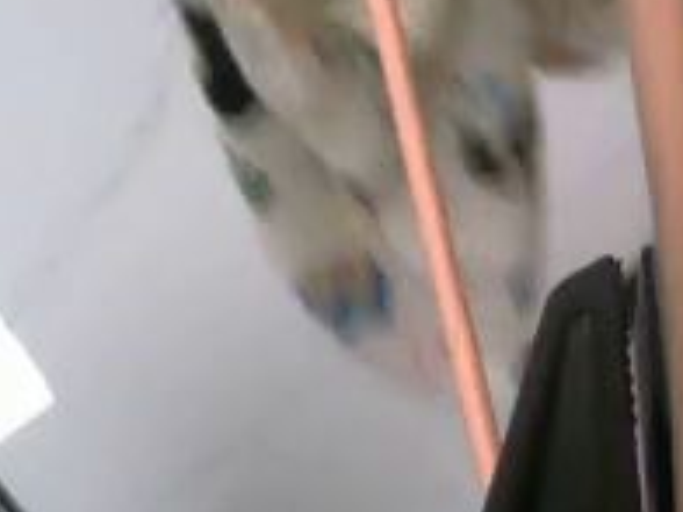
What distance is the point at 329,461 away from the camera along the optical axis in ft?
3.861

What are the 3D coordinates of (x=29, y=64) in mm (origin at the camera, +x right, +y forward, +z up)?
(-371, 1481, 233)

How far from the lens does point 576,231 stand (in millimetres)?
1244

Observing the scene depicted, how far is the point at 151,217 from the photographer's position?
4.436 feet

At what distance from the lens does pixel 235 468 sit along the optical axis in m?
1.196

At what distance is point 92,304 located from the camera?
131.1cm

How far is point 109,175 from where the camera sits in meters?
1.386

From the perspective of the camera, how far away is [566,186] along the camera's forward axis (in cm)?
127.2

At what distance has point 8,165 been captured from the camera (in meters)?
1.417

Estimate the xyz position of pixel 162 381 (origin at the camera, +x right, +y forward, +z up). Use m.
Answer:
(-0.185, 1.254, -0.136)

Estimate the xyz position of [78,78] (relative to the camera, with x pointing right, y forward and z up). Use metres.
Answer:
(-0.309, 1.461, 0.214)

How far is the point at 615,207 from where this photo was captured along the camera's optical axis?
4.088ft
